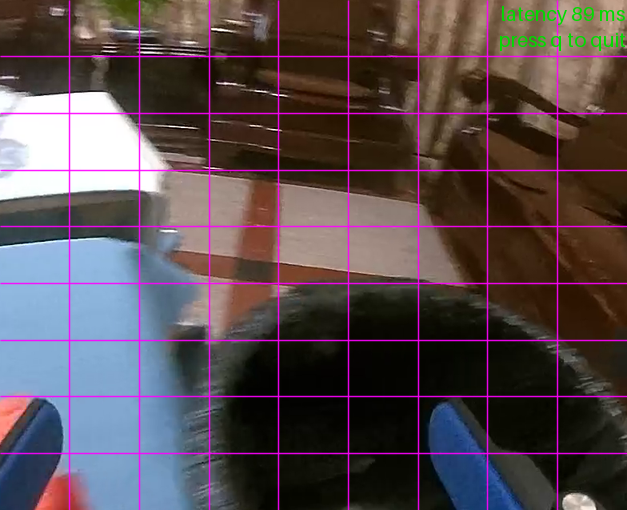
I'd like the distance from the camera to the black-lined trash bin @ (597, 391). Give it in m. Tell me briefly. Depth: 0.344m.
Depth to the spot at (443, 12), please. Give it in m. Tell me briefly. Approximately 2.407m.
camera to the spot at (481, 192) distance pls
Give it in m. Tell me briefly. About 1.510m.
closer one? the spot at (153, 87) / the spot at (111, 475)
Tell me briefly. Pretty sure it's the spot at (111, 475).
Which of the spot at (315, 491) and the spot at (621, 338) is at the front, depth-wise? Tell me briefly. It's the spot at (621, 338).
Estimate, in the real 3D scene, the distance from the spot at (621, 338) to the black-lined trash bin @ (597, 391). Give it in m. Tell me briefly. 0.216m or so.
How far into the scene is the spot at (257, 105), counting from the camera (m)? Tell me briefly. Approximately 1.873m.
